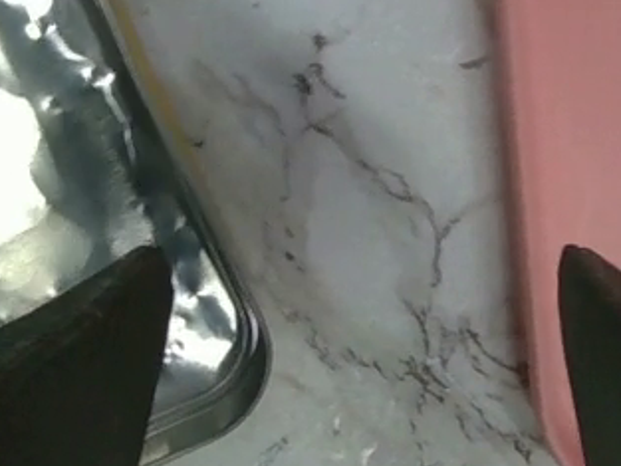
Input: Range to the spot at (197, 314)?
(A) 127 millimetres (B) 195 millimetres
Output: A
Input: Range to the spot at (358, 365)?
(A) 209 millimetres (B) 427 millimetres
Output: A
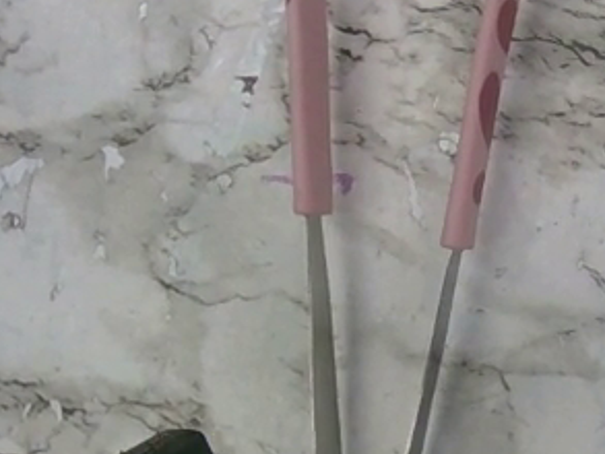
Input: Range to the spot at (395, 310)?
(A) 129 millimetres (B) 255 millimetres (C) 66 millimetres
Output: B
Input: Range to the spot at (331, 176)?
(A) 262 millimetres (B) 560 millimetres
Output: A
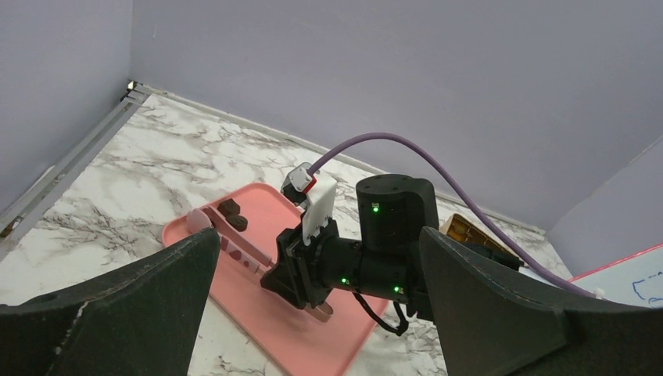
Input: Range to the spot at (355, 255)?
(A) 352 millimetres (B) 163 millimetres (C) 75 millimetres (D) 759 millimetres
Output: A
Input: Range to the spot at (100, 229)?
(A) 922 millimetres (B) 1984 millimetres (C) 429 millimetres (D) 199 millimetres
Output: C
